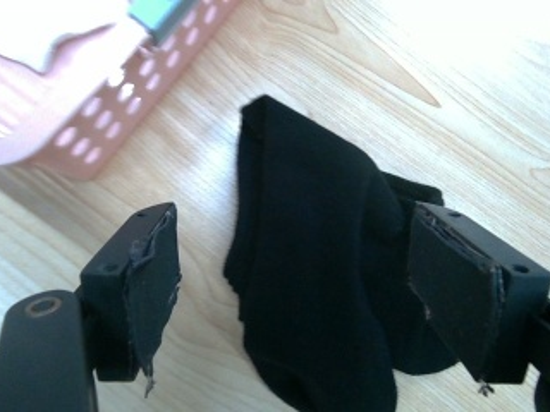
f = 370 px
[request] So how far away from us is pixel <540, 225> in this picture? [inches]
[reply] 8.4
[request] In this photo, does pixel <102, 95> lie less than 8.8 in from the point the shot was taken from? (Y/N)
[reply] Y
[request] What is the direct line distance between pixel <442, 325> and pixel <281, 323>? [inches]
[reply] 4.5
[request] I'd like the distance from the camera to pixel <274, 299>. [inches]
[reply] 7.6
